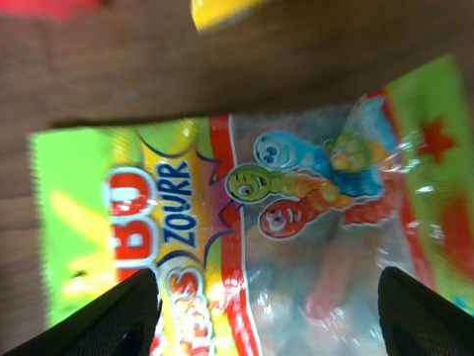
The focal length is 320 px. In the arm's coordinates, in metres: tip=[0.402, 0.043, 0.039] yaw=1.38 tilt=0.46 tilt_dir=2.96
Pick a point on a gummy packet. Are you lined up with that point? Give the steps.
Gummy packet: pixel (265, 207)
Going straight down, the gripper lands at: (263, 268)
Gap right in the picture ~ 0.001 m
Gap up in the picture ~ 0.024 m
Picture right, in the arm's axes = (cos(yaw), sin(yaw)) = (cos(1.38), sin(1.38)) = (0.190, 0.982)
Picture up, in the arm's axes = (-sin(yaw), cos(yaw)) = (-0.982, 0.190)
Move = gap right * picture right + gap up * picture up = 0.001 * (0.190, 0.982) + 0.024 * (-0.982, 0.190) = (-0.023, 0.006) m
New position = tip + move = (0.402, 0.043) + (-0.023, 0.006) = (0.379, 0.049) m
Length of the move = sqrt((-0.023)**2 + 0.006**2) = 0.024 m
Lined up (within 0.02 m)? 0.024 >= 0.02, so no
